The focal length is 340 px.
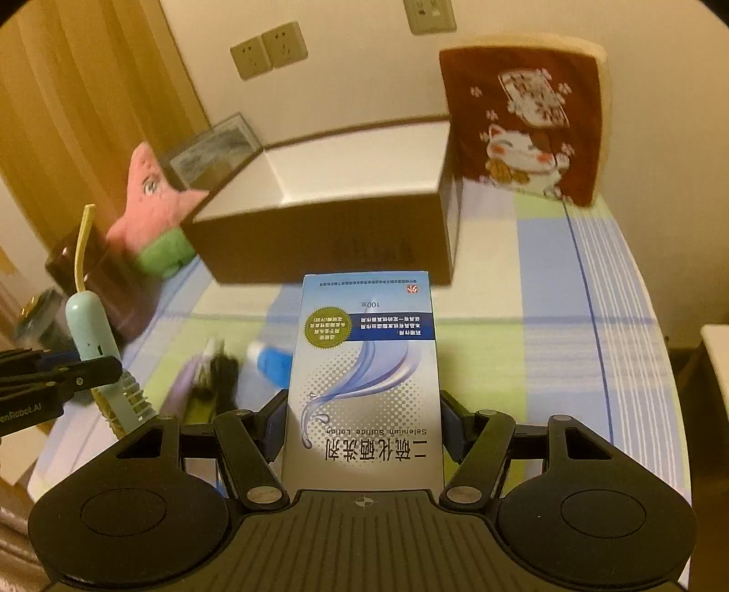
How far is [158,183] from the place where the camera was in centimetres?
50.8

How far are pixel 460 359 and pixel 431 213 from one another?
0.136 metres

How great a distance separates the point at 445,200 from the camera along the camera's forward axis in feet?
1.041

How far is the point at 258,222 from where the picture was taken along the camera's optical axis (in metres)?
0.359

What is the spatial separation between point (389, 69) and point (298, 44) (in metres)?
0.195

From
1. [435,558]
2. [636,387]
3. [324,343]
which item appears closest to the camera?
[435,558]

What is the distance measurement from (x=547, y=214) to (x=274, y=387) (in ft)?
1.340

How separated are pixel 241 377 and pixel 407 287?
272 mm

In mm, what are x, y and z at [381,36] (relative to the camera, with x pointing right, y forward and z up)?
(33, 478, 522)

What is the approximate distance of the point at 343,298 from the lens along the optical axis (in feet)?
0.476

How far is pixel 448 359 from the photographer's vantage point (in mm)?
305

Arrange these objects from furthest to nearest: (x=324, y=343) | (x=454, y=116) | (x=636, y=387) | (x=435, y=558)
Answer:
1. (x=454, y=116)
2. (x=636, y=387)
3. (x=324, y=343)
4. (x=435, y=558)

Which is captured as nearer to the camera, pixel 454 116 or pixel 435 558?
pixel 435 558

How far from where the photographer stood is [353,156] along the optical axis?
52.1cm

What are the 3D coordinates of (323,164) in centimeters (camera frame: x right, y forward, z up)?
(-6.9, 54.4, 26.0)

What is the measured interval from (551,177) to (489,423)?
1.454ft

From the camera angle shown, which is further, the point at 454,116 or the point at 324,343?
the point at 454,116

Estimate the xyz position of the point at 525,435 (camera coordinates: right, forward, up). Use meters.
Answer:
(0.044, 0.082, -0.033)

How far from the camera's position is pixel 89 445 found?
0.328 meters

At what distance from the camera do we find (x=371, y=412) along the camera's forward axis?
0.390ft

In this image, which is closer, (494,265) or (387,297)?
(387,297)

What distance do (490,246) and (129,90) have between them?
72.6 cm

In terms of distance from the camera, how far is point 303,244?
370 mm
